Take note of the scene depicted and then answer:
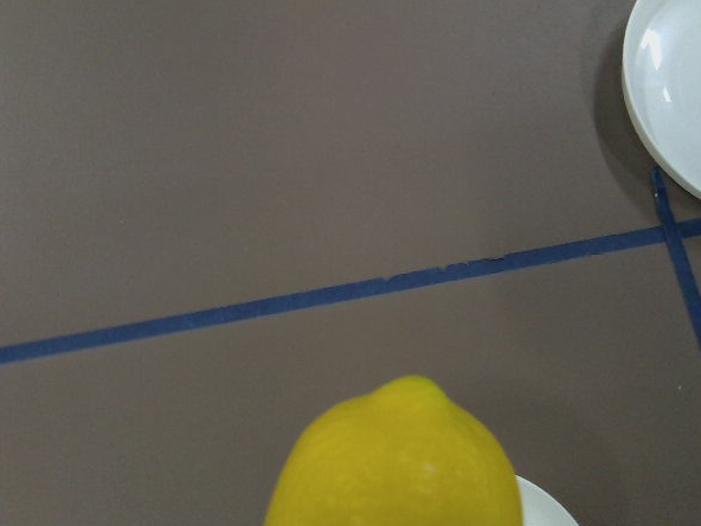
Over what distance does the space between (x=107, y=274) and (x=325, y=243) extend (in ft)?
0.423

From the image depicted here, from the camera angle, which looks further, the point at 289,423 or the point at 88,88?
the point at 88,88

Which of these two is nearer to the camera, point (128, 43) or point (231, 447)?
point (231, 447)

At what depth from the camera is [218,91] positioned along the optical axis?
338mm

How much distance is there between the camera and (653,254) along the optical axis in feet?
1.037

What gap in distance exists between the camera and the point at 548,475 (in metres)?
0.295

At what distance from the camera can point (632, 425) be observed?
299 mm

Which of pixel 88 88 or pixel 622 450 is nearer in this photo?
pixel 622 450

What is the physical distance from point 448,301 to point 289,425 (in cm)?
11.2

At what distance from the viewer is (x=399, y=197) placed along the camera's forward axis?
1.064ft

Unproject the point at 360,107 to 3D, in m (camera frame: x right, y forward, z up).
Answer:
(0.006, 0.334, 0.095)

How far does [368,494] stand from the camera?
14.5 centimetres

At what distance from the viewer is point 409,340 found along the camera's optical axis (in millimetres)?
309

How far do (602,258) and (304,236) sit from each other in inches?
6.72

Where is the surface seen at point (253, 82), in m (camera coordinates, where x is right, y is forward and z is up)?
(-0.060, 0.339, 0.112)

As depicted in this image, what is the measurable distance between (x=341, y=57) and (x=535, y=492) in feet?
0.886

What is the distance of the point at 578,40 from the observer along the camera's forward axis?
33.9 cm

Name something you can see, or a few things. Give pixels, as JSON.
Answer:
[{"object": "lemon", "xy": [397, 469]}]
